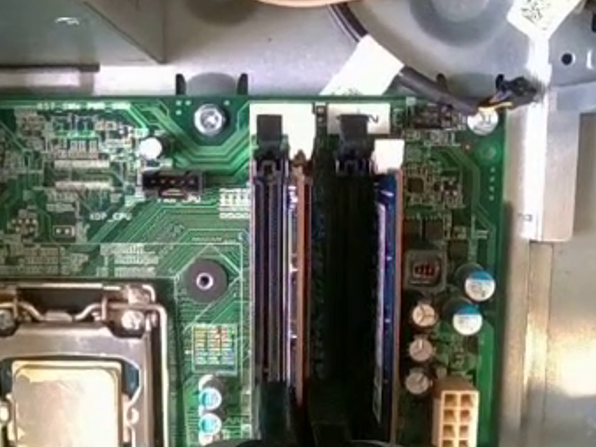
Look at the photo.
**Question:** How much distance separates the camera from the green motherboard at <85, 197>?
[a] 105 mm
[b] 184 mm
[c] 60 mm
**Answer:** b

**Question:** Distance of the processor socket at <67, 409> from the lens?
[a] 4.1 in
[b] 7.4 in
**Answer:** b

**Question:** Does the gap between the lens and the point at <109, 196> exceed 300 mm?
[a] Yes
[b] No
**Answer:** b

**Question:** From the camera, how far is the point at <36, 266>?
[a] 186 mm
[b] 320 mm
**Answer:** a

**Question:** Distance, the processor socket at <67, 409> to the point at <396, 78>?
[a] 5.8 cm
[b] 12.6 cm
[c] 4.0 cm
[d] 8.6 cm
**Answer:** b

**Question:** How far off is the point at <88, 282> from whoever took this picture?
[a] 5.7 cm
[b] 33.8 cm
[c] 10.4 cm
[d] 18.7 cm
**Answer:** d

